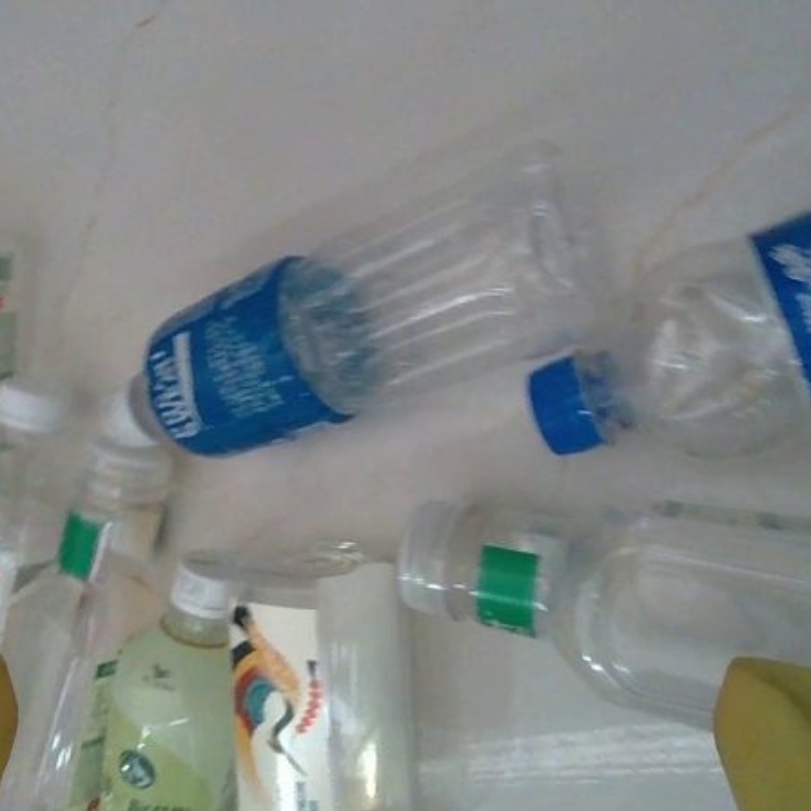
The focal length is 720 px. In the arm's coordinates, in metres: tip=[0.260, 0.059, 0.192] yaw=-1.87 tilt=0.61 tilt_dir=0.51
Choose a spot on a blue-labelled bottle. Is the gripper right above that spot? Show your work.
Blue-labelled bottle: pixel (781, 334)
Spot straight below the gripper: (592, 503)
Error right in the picture: about 0.053 m
Error up in the picture: about 0.055 m
Picture right, in the arm's axes = (cos(yaw), sin(yaw)) = (cos(-1.87), sin(-1.87)) = (-0.295, -0.956)
Picture up, in the arm's axes = (-sin(yaw), cos(yaw)) = (0.956, -0.295)
Move = error right * picture right + error up * picture up = 0.053 * (-0.295, -0.956) + 0.055 * (0.956, -0.295) = (0.037, -0.067) m
Target = tip + move = (0.260, 0.059) + (0.037, -0.067) = (0.297, -0.008) m
Distance to move = sqrt(0.037^2 + (-0.067)^2) = 0.077 m
Lined up (within 0.02 m)? 0.077 >= 0.02, so no
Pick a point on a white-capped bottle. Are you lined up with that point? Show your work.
White-capped bottle: pixel (646, 597)
Spot straight below the gripper: (592, 503)
Error right in the picture: about 0.022 m
Error up in the picture: about -0.020 m
Picture right, in the arm's axes = (cos(yaw), sin(yaw)) = (cos(-1.87), sin(-1.87)) = (-0.295, -0.956)
Picture up, in the arm's axes = (-sin(yaw), cos(yaw)) = (0.956, -0.295)
Move = error right * picture right + error up * picture up = 0.022 * (-0.295, -0.956) + (-0.020) * (0.956, -0.295) = (-0.026, -0.015) m
Target = tip + move = (0.260, 0.059) + (-0.026, -0.015) = (0.234, 0.044) m
Distance to move = sqrt((-0.026)^2 + (-0.015)^2) = 0.030 m
Lined up (within 0.02 m)? 0.030 >= 0.02, so no
